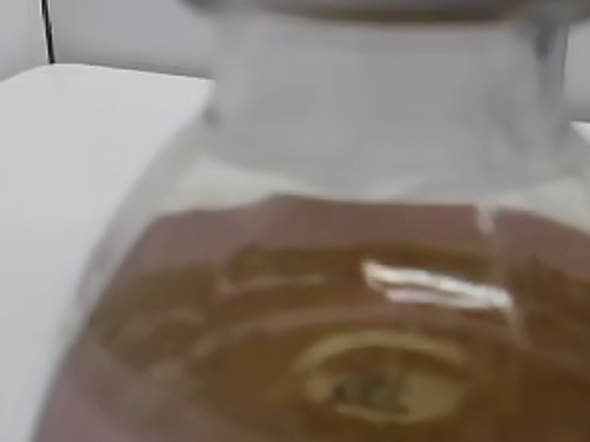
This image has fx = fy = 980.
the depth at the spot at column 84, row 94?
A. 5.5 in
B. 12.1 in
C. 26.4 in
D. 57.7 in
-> C. 26.4 in
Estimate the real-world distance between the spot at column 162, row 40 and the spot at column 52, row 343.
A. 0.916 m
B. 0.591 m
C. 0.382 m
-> C. 0.382 m
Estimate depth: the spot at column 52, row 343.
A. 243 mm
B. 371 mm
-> B. 371 mm
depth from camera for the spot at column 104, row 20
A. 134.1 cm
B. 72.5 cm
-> B. 72.5 cm
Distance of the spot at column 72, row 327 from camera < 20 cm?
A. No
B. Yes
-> A. No
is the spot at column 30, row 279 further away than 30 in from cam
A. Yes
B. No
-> B. No
